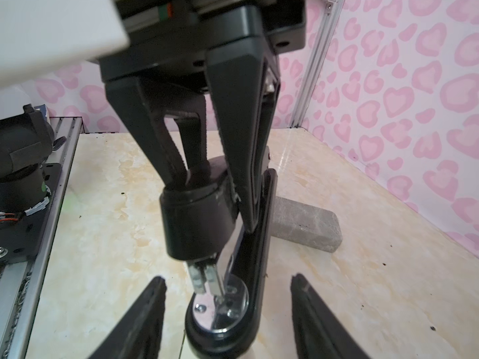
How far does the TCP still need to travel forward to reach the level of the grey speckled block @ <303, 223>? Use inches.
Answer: Roughly 9.0 inches.
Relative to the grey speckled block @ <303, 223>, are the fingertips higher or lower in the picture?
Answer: Lower.
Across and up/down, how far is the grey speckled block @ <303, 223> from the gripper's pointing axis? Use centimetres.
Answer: Right: 13.1 centimetres, then down: 17.4 centimetres.
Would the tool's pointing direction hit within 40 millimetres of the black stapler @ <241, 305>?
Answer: Yep.
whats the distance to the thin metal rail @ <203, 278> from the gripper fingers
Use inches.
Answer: Roughly 0.4 inches.
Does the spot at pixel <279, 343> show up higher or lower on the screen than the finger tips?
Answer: Lower.
